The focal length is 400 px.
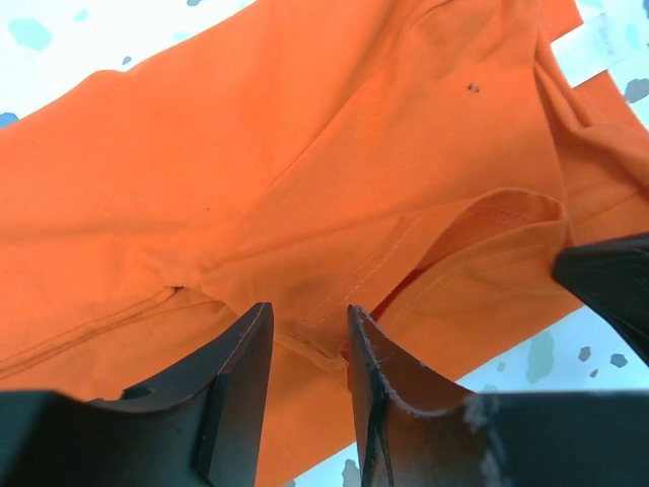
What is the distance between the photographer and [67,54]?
7.16 inches

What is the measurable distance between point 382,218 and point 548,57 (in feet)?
0.387

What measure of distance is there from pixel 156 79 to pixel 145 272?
8.6 cm

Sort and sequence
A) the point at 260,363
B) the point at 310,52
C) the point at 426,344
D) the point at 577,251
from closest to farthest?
the point at 260,363 → the point at 577,251 → the point at 310,52 → the point at 426,344

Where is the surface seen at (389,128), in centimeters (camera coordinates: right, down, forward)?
(2.8, -5.7, 19.0)

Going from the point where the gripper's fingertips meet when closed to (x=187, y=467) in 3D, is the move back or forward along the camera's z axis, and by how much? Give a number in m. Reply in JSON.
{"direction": "back", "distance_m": 0.090}

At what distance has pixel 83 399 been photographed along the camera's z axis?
7.15 inches

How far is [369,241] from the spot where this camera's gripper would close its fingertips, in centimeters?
4.5

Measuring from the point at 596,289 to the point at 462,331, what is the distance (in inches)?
2.71

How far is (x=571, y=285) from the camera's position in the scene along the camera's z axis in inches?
6.10

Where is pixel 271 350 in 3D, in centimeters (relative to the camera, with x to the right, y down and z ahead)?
(-2.1, 3.6, 13.6)

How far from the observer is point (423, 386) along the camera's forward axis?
0.248 feet

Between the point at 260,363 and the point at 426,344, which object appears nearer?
the point at 260,363

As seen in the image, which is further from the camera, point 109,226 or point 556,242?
point 109,226

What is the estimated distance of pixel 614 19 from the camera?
210 mm

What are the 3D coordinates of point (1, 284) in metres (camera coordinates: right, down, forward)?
(-0.151, 0.017, 0.178)

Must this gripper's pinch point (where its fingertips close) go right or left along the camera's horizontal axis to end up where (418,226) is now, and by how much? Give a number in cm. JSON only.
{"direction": "right", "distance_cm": 4.6}

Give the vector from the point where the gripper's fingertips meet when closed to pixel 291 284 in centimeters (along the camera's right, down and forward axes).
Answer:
(-0.9, -0.8, 2.3)

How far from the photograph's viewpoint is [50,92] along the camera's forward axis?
181 millimetres

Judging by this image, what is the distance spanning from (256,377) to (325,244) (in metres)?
0.076

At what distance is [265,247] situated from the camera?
0.177 m

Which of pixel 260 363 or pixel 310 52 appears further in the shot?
pixel 310 52

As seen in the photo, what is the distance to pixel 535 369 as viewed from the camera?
211 millimetres

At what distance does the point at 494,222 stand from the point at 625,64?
12.5 centimetres

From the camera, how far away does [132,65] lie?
0.185 meters

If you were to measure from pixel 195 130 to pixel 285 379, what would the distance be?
0.123 metres

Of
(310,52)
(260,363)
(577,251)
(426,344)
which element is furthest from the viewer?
(426,344)
